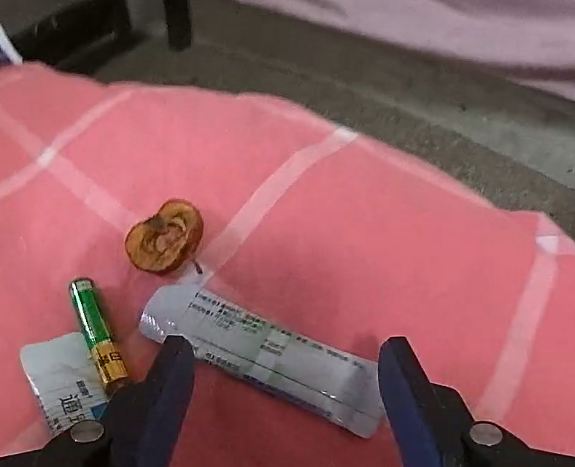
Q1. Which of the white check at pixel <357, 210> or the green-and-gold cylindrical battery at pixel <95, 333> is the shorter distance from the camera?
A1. green-and-gold cylindrical battery

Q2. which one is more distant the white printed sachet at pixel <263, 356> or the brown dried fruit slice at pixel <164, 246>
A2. brown dried fruit slice

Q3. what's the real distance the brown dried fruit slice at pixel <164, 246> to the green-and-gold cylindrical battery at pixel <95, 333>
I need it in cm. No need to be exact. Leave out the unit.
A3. 4

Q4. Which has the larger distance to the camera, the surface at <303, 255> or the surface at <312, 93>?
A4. surface at <312, 93>

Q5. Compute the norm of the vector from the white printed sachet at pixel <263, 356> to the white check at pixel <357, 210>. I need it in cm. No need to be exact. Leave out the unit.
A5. 7

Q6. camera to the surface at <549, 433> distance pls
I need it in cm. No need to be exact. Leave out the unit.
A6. 11

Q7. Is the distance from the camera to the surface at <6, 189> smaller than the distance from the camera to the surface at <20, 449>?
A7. No.

